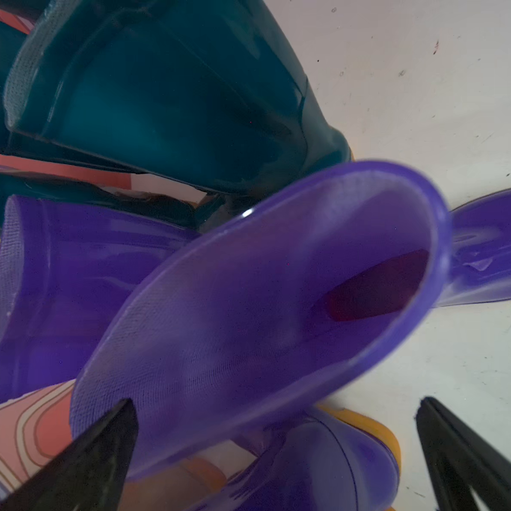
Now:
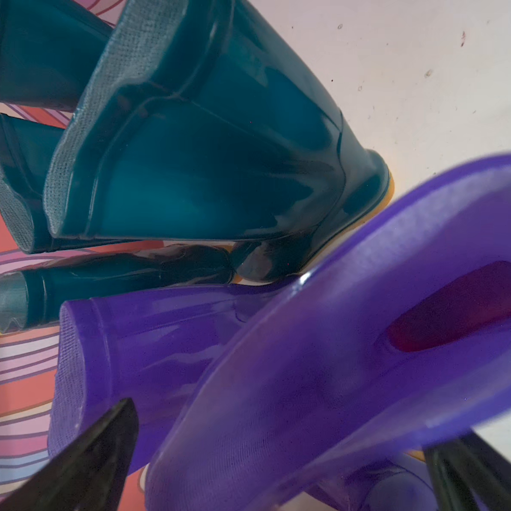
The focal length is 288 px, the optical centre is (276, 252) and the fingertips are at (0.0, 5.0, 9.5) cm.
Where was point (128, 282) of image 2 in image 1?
[83, 202]
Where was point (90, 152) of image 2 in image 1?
[57, 52]
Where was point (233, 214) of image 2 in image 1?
[197, 157]
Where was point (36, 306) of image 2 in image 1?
out of view
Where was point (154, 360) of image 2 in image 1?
[95, 272]
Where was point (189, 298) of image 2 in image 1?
[145, 227]
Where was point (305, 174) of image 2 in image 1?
[269, 134]
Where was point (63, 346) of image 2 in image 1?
[5, 244]
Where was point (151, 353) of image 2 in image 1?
[93, 264]
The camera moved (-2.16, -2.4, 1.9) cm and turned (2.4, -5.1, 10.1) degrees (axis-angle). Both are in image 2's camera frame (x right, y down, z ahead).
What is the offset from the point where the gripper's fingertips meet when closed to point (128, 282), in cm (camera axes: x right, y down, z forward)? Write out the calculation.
Match in image 1: (83, 202)
Lens distortion: small, but non-square pixels can throw off triangulation
Estimated depth ≈ 29.5 cm
Right of the camera ≈ -15.3 cm
Down from the camera ≈ 2.9 cm
Offset = (right, down, depth) − fingertips = (-15.3, 2.9, 29.5) − (0.0, 5.0, 9.5) = (-15.3, -2.1, 20.0) cm
Between the fingers? no
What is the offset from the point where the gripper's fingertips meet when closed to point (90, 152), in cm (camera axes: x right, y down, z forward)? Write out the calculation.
Match in image 1: (57, 52)
Lens distortion: small, but non-square pixels can throw off triangulation
Estimated depth ≈ 15.3 cm
Right of the camera ≈ -10.0 cm
Down from the camera ≈ -5.0 cm
Offset = (right, down, depth) − fingertips = (-10.0, -5.0, 15.3) − (0.0, 5.0, 9.5) = (-10.0, -10.0, 5.8) cm
Between the fingers? no
